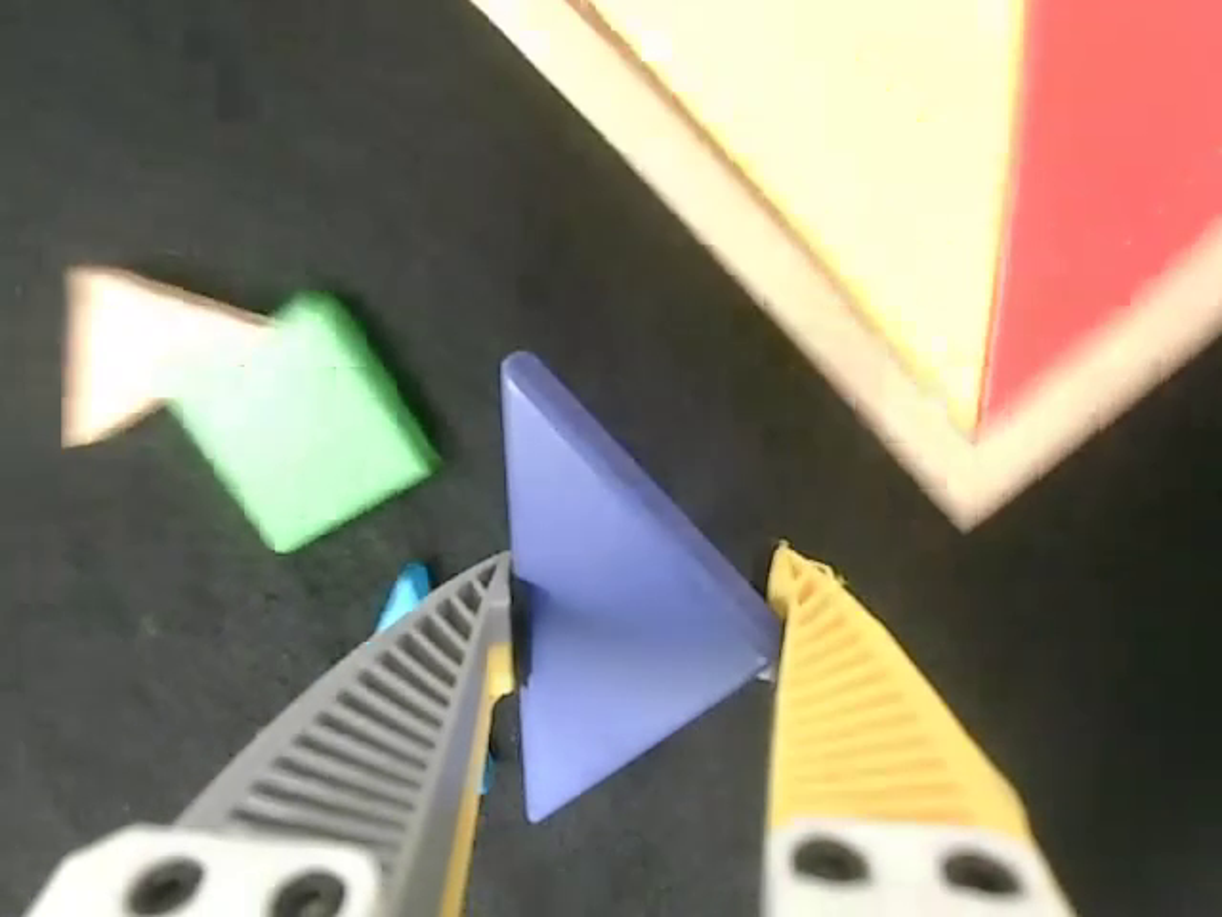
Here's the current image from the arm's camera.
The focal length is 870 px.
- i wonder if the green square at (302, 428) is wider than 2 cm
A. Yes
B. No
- A
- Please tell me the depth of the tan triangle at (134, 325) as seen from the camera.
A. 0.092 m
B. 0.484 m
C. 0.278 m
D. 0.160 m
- D
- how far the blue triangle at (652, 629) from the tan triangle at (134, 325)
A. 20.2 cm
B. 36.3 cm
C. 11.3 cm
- C
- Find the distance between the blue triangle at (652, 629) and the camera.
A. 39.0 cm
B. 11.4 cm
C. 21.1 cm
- B
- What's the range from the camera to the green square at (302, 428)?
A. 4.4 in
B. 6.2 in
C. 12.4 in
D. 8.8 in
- B
